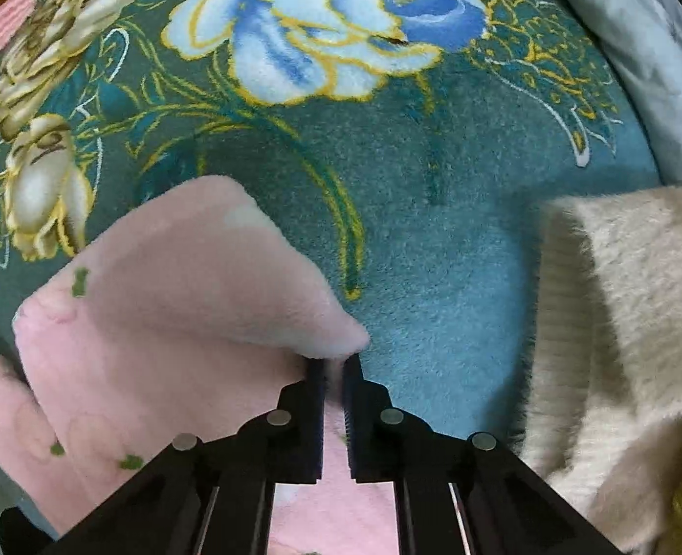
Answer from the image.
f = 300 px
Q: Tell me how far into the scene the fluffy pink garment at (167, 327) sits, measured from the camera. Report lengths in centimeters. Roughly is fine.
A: 10 cm
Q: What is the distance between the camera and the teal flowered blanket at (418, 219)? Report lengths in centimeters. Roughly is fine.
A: 11 cm
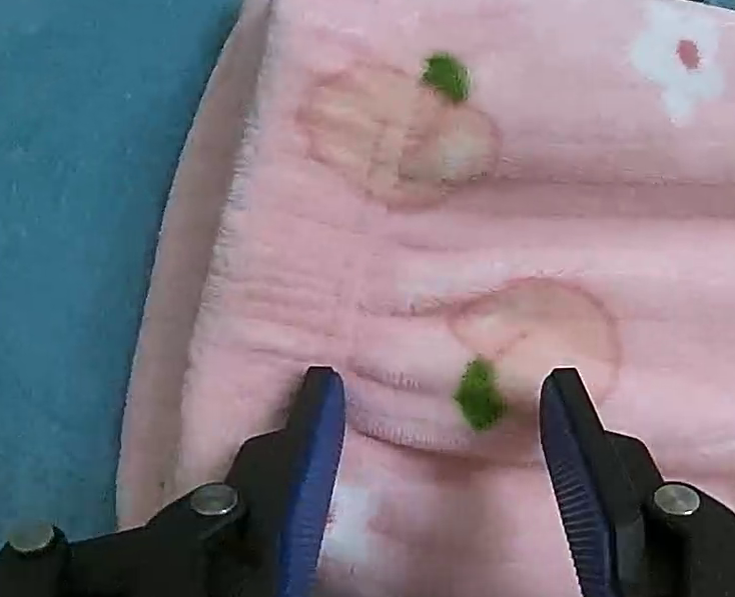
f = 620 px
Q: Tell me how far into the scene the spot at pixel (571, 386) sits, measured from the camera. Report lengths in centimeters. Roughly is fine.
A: 11 cm
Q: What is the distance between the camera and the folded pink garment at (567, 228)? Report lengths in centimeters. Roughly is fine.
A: 14 cm
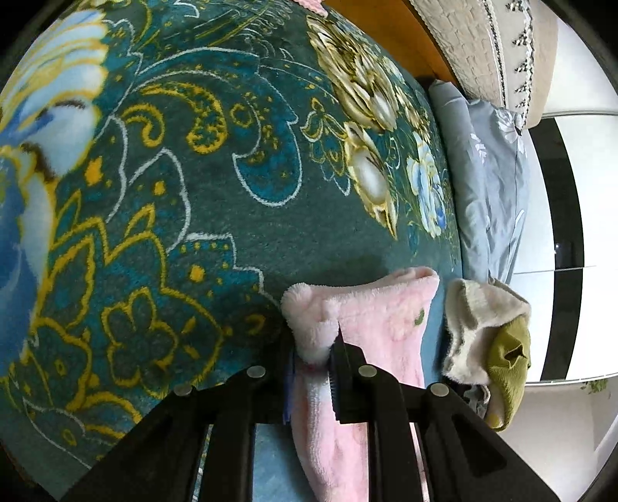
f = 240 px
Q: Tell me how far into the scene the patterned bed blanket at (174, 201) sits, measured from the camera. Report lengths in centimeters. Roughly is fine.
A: 9 cm
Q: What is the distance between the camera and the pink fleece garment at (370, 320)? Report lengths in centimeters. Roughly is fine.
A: 14 cm
